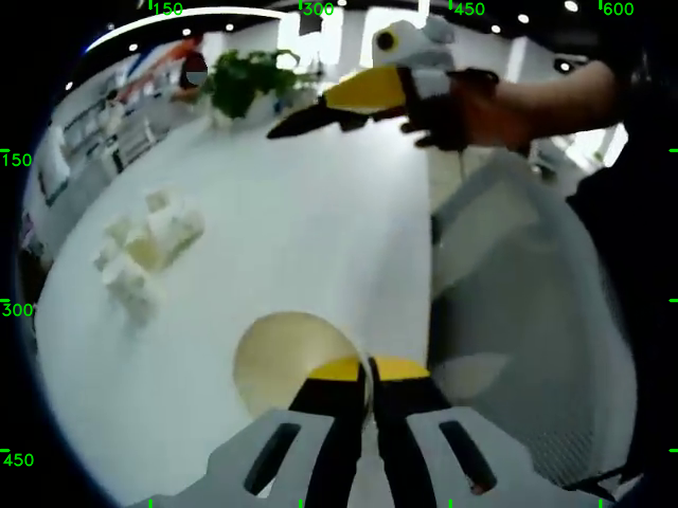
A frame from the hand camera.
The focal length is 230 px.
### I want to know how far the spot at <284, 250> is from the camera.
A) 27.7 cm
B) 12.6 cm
A)

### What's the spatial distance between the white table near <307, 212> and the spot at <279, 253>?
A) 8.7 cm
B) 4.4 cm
A)

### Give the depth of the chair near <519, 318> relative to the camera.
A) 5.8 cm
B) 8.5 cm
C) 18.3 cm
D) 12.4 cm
C)

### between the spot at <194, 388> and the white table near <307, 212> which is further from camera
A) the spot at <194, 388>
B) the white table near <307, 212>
B)

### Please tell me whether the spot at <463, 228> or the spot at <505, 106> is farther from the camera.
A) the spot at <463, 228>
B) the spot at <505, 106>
A)

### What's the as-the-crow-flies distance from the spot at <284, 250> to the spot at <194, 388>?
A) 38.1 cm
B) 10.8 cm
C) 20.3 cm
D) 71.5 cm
C)

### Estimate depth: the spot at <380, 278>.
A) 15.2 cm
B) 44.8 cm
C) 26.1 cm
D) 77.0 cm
C)

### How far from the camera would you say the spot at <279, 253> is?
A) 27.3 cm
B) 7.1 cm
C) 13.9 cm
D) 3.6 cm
A)

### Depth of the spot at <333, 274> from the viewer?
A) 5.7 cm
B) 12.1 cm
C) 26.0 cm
C)

